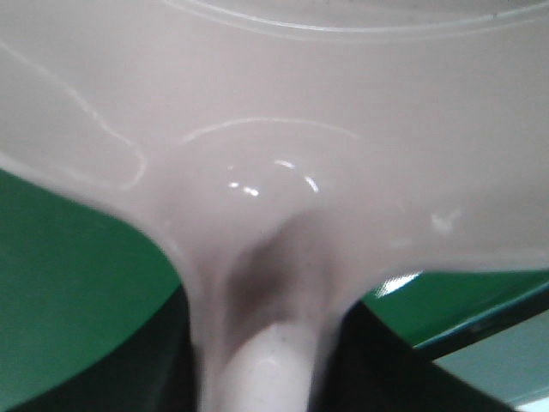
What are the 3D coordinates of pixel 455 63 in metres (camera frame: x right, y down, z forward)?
(0.050, -0.032, 0.109)

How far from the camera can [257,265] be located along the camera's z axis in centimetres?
11.4

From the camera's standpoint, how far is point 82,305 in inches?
9.93

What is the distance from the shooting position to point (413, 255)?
0.431 feet

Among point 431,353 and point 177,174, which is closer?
point 177,174

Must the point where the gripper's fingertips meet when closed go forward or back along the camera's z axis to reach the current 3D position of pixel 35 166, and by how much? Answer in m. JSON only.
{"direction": "forward", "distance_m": 0.028}

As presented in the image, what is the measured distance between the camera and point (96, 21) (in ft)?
0.36

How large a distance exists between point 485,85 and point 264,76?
0.185 feet

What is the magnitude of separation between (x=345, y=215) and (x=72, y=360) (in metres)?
0.28

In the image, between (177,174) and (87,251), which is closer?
(177,174)

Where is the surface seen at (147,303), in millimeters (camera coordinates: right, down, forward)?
(-64, 65, 240)

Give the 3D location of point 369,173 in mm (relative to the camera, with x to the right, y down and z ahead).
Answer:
(28, -4, 112)

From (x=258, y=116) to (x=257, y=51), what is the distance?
0.056 ft

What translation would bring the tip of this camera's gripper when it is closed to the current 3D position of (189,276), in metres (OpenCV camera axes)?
(-0.023, -0.002, 0.014)

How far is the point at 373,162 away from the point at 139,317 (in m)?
0.19

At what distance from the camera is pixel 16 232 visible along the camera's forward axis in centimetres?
21.2

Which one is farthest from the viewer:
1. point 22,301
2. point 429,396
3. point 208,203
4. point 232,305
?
point 22,301

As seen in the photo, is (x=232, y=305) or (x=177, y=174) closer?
(x=232, y=305)

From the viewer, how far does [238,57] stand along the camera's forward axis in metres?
0.12

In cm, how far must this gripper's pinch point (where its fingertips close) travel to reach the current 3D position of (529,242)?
8.1

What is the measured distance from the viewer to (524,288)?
0.604 feet

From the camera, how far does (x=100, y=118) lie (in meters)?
0.11

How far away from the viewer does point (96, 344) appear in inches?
11.17

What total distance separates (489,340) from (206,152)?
0.558 ft

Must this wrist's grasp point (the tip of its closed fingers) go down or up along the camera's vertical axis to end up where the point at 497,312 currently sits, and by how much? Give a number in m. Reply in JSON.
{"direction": "down", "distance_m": 0.028}

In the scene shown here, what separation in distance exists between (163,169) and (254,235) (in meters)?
0.03

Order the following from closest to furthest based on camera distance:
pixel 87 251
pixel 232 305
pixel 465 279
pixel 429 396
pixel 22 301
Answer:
1. pixel 429 396
2. pixel 232 305
3. pixel 465 279
4. pixel 87 251
5. pixel 22 301
